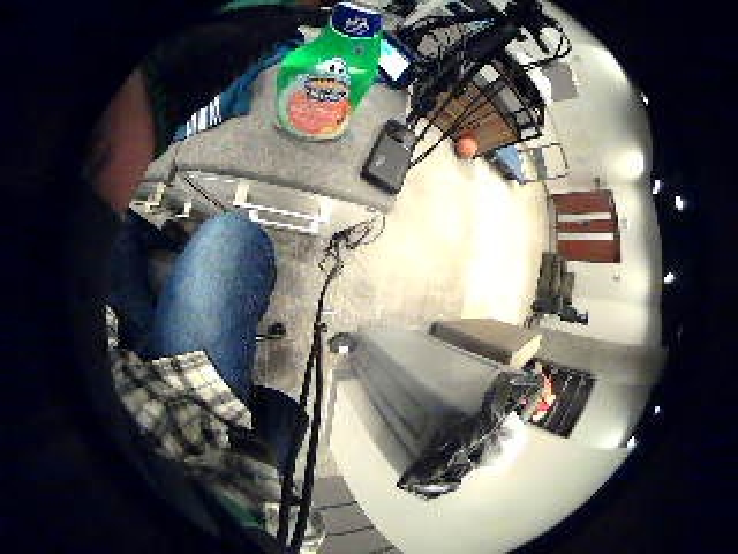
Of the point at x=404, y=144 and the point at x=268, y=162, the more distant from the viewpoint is the point at x=404, y=144.
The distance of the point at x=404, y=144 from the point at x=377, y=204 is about 13.6 centimeters.
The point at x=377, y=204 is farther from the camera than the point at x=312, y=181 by 4.8 centimeters.
